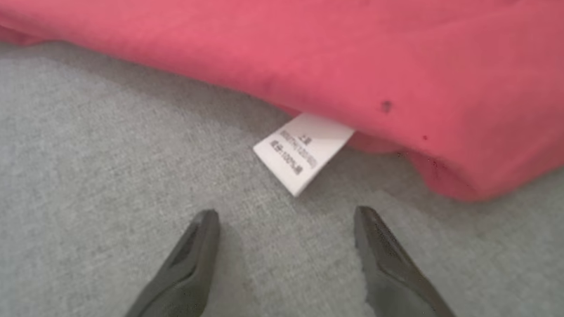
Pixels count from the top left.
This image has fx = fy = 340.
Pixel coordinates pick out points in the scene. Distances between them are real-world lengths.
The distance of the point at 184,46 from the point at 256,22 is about 2.5 cm.
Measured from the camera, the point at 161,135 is 12.4 cm away.
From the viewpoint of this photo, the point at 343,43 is 11.0 cm away.
